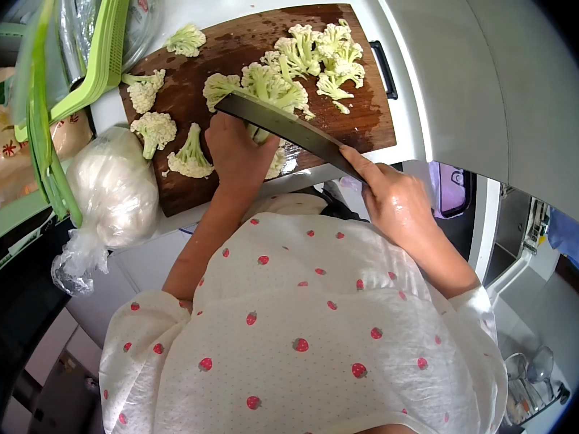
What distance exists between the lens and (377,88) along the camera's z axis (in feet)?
1.089

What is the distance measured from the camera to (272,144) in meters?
0.271

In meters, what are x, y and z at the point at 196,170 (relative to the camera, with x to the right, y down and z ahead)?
(-0.134, -0.068, 0.300)

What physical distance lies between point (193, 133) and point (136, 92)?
0.395 ft

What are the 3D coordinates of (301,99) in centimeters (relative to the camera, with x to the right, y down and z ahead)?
(2.0, -17.2, 29.4)

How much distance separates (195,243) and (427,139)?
44.4 cm

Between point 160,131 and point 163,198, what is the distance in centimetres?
13.2

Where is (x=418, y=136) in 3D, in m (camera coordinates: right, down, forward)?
(0.255, -0.160, 0.367)

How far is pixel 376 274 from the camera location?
7.18 inches

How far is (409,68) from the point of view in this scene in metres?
0.303

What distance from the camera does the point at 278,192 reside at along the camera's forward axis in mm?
392

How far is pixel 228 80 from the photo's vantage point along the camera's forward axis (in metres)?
0.285

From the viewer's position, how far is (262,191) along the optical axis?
15.29 inches

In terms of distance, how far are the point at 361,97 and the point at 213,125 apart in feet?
0.826

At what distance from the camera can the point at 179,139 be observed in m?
0.315

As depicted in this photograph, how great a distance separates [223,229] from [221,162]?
85 millimetres

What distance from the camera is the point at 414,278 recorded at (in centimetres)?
19.4
